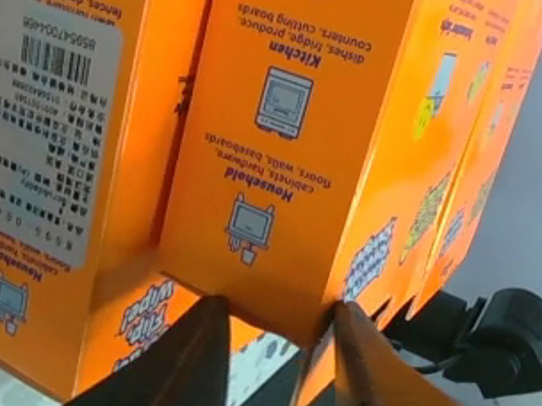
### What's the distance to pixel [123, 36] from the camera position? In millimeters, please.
approximately 128 millimeters

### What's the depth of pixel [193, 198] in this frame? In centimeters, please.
approximately 15 centimeters

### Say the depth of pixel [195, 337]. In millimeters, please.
approximately 117 millimeters

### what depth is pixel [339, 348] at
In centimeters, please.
approximately 12 centimeters

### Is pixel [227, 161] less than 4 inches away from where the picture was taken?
no

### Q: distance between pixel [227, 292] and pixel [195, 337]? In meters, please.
approximately 0.03 meters

